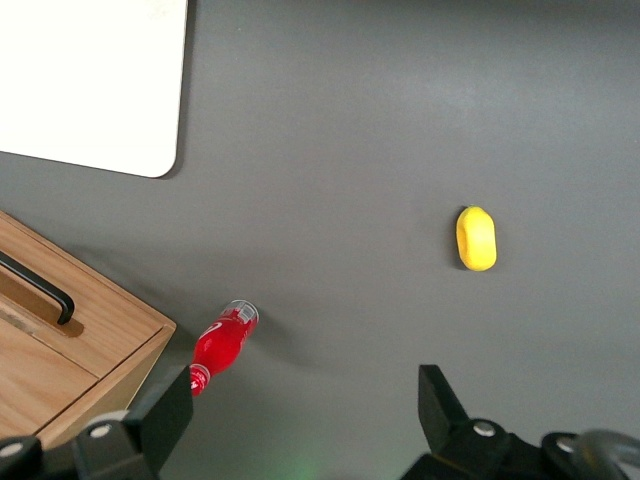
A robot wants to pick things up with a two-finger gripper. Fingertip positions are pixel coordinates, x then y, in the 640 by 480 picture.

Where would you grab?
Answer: [[449, 225], [499, 249]]

